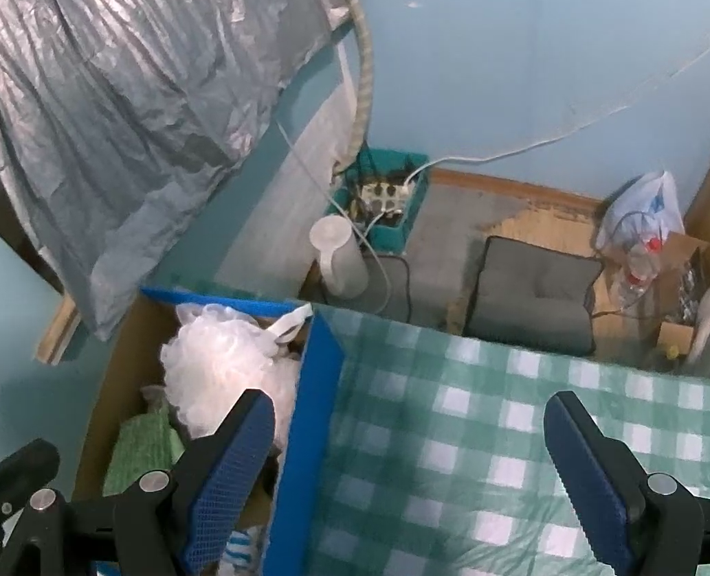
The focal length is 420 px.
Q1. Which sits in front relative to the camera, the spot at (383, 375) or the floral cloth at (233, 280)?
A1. I'd need a view that shows the floral cloth, and this one doesn't.

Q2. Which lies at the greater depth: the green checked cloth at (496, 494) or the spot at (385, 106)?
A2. The spot at (385, 106)

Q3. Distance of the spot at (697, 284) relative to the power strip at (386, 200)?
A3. Approx. 101.0 cm

